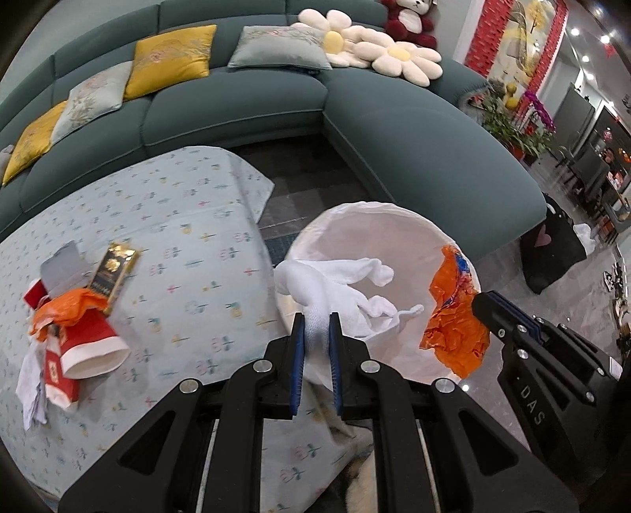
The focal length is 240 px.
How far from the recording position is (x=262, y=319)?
24.0 centimetres

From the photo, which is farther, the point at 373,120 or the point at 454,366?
the point at 373,120

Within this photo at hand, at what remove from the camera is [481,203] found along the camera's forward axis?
49.7 cm

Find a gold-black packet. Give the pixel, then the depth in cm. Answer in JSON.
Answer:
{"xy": [114, 272], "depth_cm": 22.8}

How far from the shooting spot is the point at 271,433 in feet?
0.587

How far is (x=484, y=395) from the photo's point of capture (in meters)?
0.586

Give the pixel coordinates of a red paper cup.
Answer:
[93,343]

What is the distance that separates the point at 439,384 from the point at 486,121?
1.871m

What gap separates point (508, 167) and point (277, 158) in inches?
39.30

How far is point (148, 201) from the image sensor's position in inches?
12.20

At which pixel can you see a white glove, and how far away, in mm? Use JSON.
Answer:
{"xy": [339, 284], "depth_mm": 144}

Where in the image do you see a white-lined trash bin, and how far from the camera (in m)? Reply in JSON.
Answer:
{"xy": [410, 221], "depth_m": 0.318}

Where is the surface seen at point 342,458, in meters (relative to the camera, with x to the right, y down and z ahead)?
(0.026, 0.202, 0.179)

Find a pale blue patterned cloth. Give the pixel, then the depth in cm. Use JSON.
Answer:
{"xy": [178, 221], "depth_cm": 29.5}

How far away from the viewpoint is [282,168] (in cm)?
104.5

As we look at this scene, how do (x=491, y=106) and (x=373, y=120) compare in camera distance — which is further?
(x=491, y=106)

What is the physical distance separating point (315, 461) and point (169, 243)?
302 millimetres

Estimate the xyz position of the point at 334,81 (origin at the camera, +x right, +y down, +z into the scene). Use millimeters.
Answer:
(72, -703, 795)

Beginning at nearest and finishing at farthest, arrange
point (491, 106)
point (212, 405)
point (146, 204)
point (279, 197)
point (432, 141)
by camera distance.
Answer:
point (212, 405), point (146, 204), point (432, 141), point (279, 197), point (491, 106)

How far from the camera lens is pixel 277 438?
0.581ft

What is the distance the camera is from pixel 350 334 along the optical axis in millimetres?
134

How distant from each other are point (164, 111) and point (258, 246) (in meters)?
0.728
